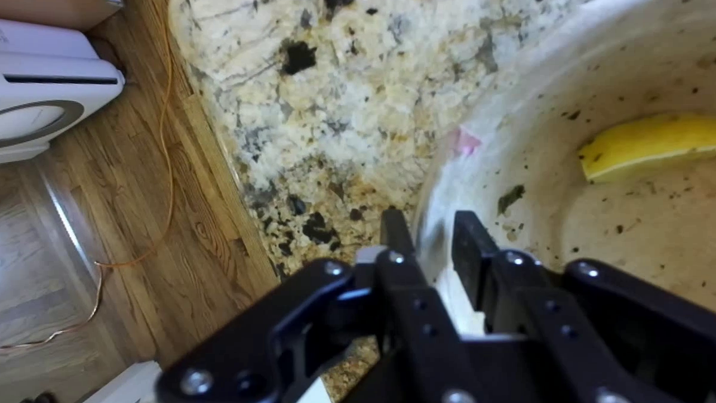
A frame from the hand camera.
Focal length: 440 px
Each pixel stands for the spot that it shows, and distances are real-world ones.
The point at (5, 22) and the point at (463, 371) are 142 cm apart.
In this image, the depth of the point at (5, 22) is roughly 108 cm.
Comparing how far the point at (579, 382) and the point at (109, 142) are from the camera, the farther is the point at (109, 142).
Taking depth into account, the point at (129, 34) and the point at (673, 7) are 153 cm apart.
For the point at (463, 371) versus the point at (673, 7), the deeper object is the point at (673, 7).
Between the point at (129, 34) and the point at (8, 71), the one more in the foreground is the point at (8, 71).
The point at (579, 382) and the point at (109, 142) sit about 168 cm from each other.
